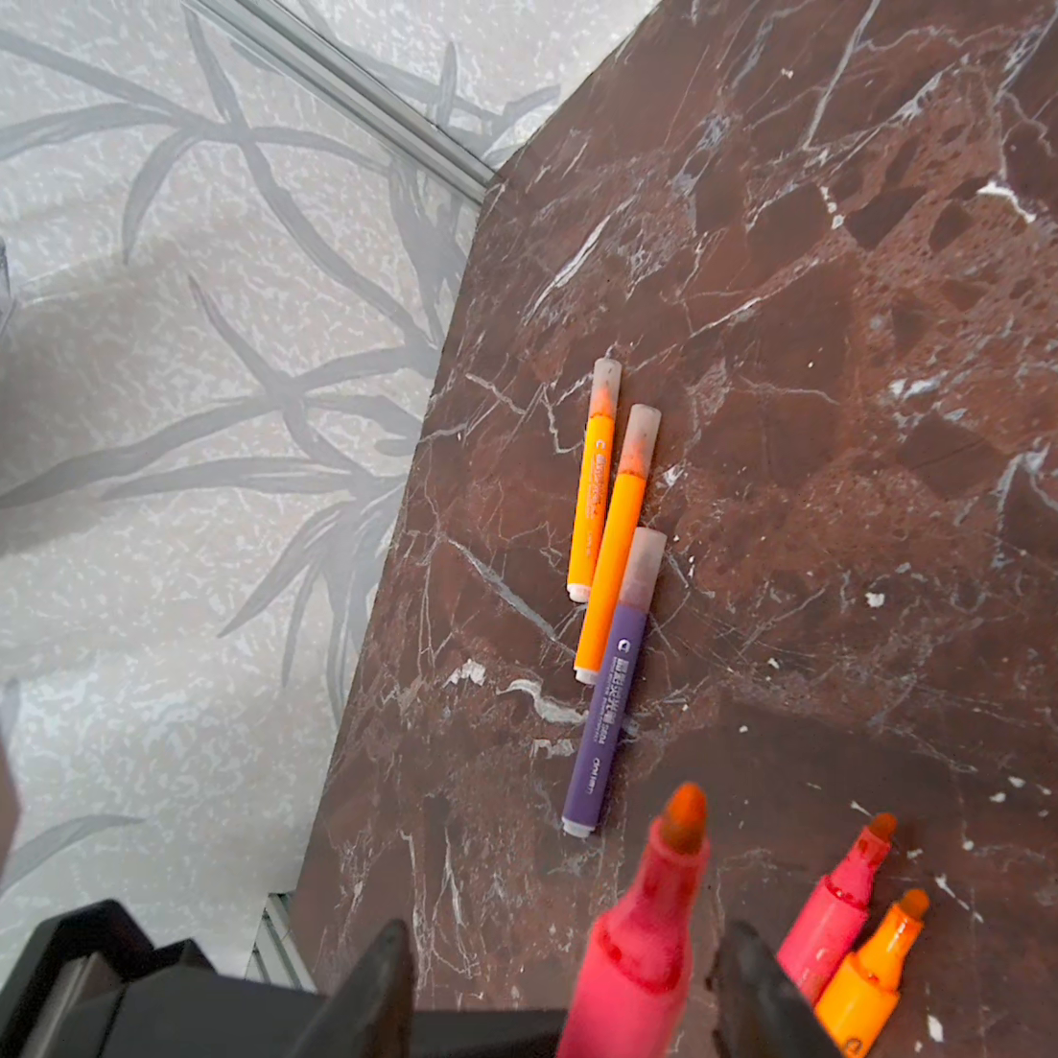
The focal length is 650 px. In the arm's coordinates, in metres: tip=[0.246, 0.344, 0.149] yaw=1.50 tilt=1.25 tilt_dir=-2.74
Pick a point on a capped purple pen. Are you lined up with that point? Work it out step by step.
Capped purple pen: pixel (611, 698)
Spot straight below the gripper: (985, 965)
Error right in the image ≈ -0.119 m
Error up in the image ≈ 0.101 m
Image right, in the arm's axes = (cos(yaw), sin(yaw)) = (cos(1.50), sin(1.50)) = (0.071, 0.997)
Image up, in the arm's axes = (-sin(yaw), cos(yaw)) = (-0.997, 0.071)
Move = error right × image right + error up × image up = -0.119 × (0.071, 0.997) + 0.101 × (-0.997, 0.071) = (-0.109, -0.111) m
Target = tip + move = (0.246, 0.344) + (-0.109, -0.111) = (0.137, 0.233) m
Distance to move = √((-0.109)² + (-0.111)²) = 0.156 m
Lined up (within 0.02 m)? 0.156 ≥ 0.02, so no
